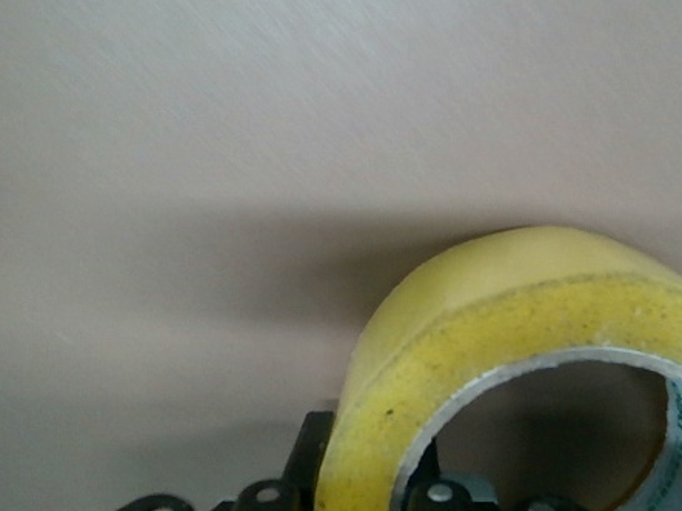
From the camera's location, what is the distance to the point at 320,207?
0.153 meters

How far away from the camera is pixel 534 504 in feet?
0.363

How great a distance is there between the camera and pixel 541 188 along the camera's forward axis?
0.481ft

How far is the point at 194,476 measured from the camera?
175mm

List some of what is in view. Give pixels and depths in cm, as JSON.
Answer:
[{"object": "tape", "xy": [585, 404], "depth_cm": 15.9}]

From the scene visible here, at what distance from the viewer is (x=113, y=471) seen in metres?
0.176

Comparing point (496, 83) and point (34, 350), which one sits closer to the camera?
point (496, 83)

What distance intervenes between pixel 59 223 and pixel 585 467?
15.6 centimetres

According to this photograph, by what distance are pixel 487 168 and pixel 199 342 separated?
8.9 cm

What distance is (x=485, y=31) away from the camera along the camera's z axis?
13.9 centimetres

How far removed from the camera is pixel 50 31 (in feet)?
0.492

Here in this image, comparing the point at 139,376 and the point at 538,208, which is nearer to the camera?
the point at 538,208

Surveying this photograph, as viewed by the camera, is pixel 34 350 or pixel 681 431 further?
pixel 34 350

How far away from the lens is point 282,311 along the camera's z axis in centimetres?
16.1

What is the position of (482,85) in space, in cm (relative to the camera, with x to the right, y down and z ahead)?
(3.5, -4.2, 14.2)

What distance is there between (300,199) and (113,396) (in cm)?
7.6

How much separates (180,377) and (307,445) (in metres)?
0.044

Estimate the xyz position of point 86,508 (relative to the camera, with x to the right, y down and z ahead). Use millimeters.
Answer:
(-71, 71, 180)
